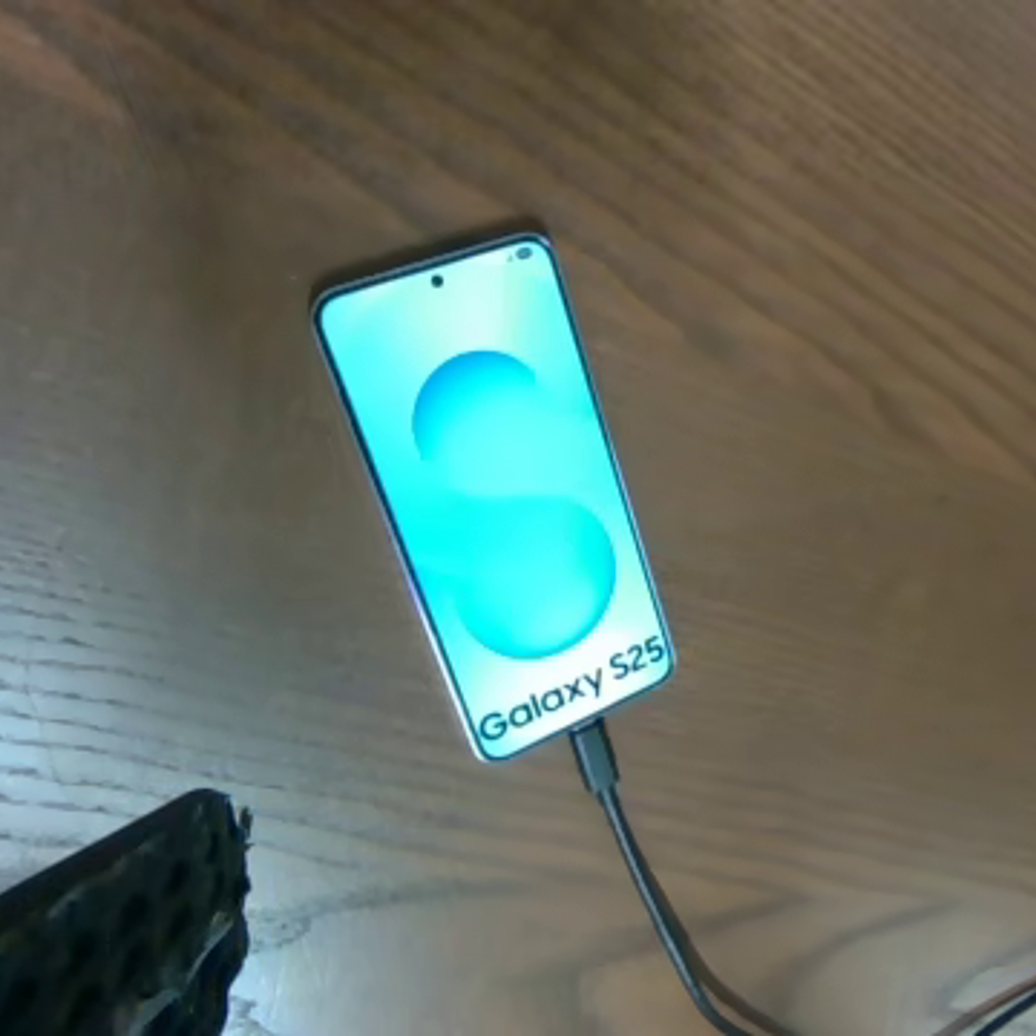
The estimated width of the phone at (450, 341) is 7 centimeters.
